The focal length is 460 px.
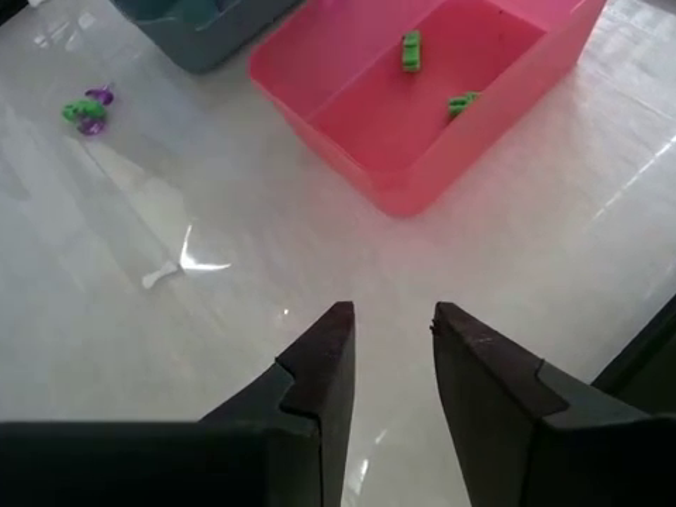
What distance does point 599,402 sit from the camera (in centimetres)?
6.1

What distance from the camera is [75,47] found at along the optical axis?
0.423 m

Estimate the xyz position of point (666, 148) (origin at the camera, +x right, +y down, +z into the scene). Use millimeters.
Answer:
(187, -60, 249)

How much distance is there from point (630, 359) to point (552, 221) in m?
0.084

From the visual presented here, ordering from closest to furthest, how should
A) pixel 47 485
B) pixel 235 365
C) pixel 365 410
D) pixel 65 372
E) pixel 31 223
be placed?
1. pixel 47 485
2. pixel 365 410
3. pixel 235 365
4. pixel 65 372
5. pixel 31 223

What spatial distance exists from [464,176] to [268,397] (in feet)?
0.777

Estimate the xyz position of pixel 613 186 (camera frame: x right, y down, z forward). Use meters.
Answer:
(0.155, -0.038, 0.249)

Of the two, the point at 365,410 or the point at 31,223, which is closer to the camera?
the point at 365,410

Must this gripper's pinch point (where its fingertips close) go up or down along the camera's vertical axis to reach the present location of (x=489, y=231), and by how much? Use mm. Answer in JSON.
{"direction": "up", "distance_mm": 30}

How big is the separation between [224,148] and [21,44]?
27.8 cm

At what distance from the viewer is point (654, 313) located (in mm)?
219

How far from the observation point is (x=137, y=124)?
1.190 feet

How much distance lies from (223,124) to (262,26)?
87 millimetres

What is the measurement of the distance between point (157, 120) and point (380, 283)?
0.739 ft

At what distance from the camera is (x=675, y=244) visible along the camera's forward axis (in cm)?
22.9

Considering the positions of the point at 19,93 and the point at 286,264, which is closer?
the point at 286,264

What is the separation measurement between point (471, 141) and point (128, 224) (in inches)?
9.29

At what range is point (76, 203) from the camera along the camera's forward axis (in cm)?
34.7

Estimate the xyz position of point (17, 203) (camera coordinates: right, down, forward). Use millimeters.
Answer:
(-247, -39, 363)

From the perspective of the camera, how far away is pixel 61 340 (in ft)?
0.995

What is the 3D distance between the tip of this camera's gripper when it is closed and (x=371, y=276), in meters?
0.157

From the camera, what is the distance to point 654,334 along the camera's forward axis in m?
0.198

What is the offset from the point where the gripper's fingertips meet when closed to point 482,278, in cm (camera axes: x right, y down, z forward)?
(6.3, -0.4, 14.0)

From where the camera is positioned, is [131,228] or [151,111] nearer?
[131,228]

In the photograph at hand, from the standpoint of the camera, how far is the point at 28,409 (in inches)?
11.41

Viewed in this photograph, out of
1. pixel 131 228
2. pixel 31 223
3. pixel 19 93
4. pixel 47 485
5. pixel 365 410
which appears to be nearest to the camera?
pixel 47 485

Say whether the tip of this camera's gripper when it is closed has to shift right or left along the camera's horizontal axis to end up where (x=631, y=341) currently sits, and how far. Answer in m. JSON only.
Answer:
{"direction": "right", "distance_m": 0.119}
